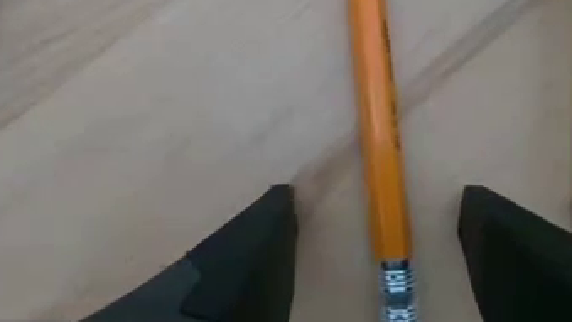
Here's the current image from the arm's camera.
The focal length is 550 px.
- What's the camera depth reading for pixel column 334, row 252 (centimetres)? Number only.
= 10.7
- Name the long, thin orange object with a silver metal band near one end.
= a pencil
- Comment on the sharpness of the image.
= somewhat blurry and low-resolution
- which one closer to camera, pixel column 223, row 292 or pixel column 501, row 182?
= pixel column 223, row 292
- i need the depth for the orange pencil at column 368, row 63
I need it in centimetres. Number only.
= 10.5
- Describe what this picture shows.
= An orange pencil with a silvery metal band lies on a pale wood-grained surface between two black gripper fingers.
